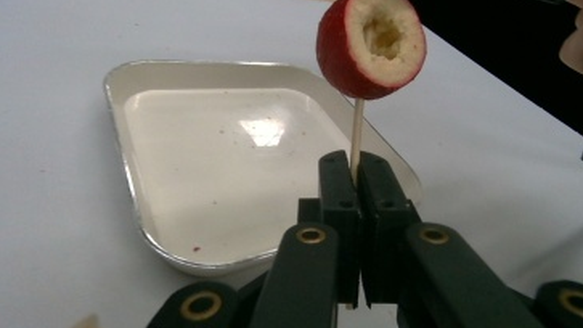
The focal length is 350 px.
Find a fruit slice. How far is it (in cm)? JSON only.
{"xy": [371, 44], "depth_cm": 8.3}
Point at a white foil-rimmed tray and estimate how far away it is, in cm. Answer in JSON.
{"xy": [228, 126], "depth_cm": 21.4}
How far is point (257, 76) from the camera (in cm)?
25.5
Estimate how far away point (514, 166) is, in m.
0.296
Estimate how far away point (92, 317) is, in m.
0.118
